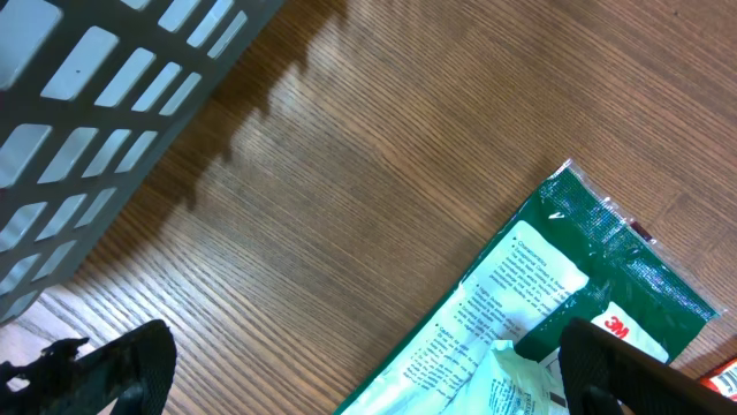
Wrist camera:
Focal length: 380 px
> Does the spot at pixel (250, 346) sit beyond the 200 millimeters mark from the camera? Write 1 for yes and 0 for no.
1
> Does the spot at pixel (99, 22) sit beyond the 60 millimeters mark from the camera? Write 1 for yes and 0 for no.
1
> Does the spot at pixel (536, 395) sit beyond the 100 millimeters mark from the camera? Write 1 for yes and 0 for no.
1
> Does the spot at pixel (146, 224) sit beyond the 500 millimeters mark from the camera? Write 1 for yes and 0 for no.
0
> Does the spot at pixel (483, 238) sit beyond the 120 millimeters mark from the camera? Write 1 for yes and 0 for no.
1
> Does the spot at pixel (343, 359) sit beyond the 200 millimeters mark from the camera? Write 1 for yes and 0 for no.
1
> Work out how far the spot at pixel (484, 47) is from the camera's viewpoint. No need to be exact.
225 millimeters
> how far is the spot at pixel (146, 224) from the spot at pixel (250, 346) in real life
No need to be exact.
104 millimeters
